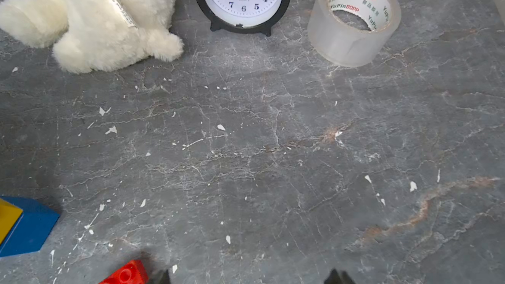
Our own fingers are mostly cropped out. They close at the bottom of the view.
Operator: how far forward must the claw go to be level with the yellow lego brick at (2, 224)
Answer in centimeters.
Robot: 6.7 cm
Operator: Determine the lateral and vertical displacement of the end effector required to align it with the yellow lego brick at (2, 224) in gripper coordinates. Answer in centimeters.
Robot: 17.3 cm to the left, 4.0 cm down
